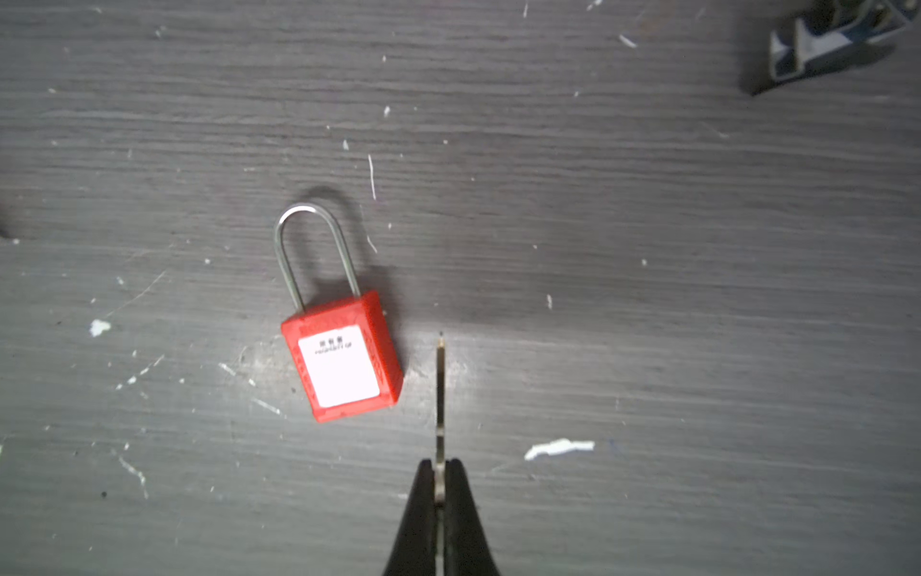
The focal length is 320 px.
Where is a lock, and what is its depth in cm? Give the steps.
Location: (337, 337)
Opposite edges: (296, 204), (360, 412)
Size in the image = √((360 − 296)² + (412 − 204)²) = 218 px
Actual size ≈ 8.8 cm
Depth = focal length × actual size / size in the image = 320 × 8.8 / 218 = 12.9 cm
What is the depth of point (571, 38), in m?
0.123
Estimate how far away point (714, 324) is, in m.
0.145
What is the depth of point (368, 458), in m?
0.168
